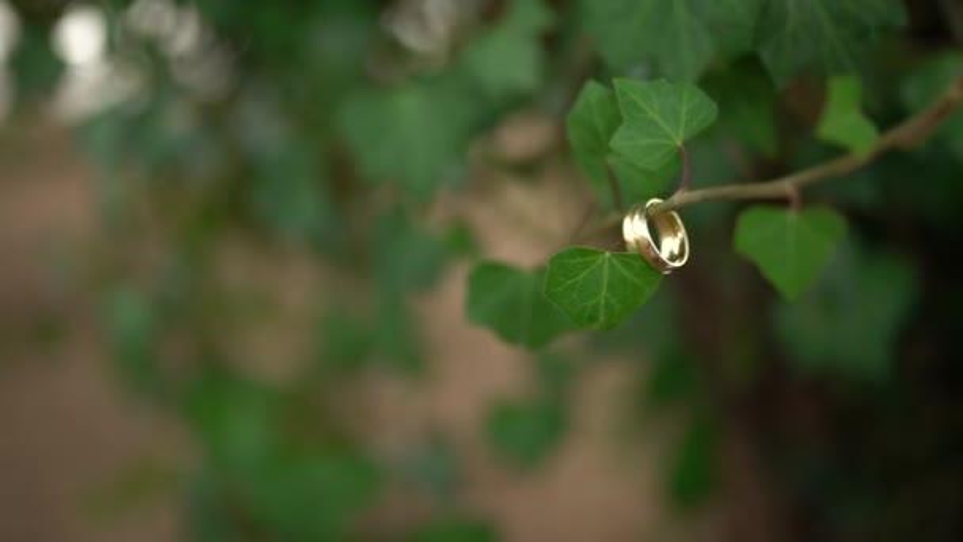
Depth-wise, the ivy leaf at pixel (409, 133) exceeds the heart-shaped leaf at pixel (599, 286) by 0.191 metres.
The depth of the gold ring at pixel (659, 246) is 0.385 metres.
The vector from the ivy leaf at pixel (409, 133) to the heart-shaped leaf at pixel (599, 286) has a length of 0.208 metres.
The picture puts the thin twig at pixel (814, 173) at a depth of 0.394 metres.
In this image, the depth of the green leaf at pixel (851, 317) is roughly 0.562 metres.
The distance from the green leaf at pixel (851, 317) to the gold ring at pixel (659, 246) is 0.206 metres.
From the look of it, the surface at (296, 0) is 0.616 metres from the camera.
